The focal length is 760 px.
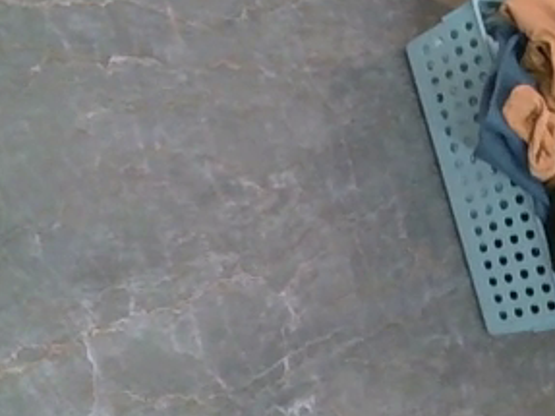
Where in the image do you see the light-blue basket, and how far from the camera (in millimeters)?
[478,169], 630 millimeters

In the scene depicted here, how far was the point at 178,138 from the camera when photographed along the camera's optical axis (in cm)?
48.5

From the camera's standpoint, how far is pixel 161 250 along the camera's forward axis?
453mm

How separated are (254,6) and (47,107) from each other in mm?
198

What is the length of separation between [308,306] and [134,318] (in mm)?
135

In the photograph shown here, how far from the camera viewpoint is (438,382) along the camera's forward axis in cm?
58.5

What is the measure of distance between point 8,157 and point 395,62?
36.9 centimetres

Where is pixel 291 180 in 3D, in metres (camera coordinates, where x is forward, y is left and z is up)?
(0.539, -0.010, 0.019)

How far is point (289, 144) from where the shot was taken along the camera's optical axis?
54.9 centimetres

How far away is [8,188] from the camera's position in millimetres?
402

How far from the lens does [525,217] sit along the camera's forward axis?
1.972 feet

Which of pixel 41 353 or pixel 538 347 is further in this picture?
pixel 538 347

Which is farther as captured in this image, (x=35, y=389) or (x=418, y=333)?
(x=418, y=333)

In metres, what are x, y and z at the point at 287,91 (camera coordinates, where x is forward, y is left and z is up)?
(0.564, -0.008, 0.085)

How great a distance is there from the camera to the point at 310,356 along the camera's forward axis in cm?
50.6

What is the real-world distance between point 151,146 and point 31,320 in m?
0.13

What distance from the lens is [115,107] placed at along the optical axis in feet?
1.51

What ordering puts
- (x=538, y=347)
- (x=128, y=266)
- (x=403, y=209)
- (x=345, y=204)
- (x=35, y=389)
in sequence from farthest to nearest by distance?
(x=538, y=347) → (x=403, y=209) → (x=345, y=204) → (x=128, y=266) → (x=35, y=389)
